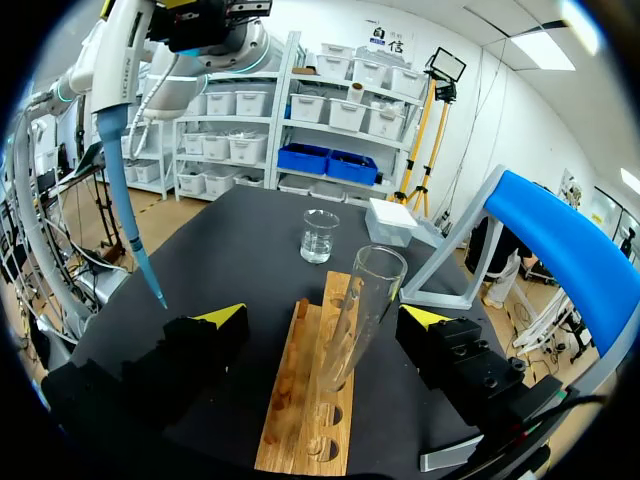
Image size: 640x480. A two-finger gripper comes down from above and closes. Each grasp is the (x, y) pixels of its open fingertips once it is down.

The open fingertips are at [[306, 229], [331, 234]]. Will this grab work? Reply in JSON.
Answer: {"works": false, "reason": "too_narrow"}

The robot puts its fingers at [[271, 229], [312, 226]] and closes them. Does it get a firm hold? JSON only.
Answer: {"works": false, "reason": "finger_hits_object"}

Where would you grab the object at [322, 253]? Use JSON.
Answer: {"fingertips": [[296, 227], [341, 236]]}

